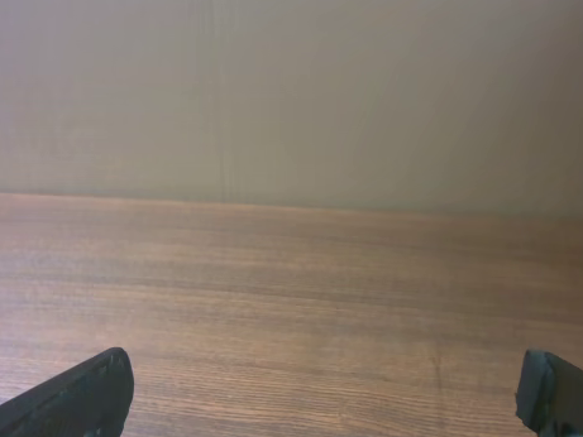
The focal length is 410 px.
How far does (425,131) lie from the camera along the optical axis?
570 millimetres

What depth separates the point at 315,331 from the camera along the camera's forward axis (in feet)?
1.24

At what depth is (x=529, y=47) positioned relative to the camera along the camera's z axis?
1.641 ft

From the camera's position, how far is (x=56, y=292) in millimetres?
455

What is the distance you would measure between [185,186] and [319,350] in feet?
1.34

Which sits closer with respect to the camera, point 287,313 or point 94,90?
point 287,313

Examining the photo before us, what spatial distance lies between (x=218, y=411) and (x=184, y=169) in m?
0.43

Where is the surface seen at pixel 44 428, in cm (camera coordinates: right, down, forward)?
(-4.0, 3.4, 7.0)

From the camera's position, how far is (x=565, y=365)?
76 mm

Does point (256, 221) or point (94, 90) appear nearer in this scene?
point (256, 221)

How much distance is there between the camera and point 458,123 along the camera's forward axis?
55.6cm

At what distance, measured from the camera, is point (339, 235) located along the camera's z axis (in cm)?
54.9

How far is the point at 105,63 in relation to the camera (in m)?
0.61

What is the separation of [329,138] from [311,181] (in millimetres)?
73

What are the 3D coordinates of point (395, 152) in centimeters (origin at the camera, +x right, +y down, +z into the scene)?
(15.3, -9.7, 59.0)

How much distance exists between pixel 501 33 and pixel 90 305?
0.58 m

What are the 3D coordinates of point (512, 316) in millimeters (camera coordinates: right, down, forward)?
(218, 97, 382)

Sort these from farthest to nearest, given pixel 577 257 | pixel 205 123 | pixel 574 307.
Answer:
pixel 205 123 → pixel 577 257 → pixel 574 307

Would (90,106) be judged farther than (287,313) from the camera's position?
Yes

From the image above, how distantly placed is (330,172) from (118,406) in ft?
1.80

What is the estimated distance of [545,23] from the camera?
19.12 inches

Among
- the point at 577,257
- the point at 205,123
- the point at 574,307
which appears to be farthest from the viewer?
the point at 205,123

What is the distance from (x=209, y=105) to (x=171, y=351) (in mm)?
374
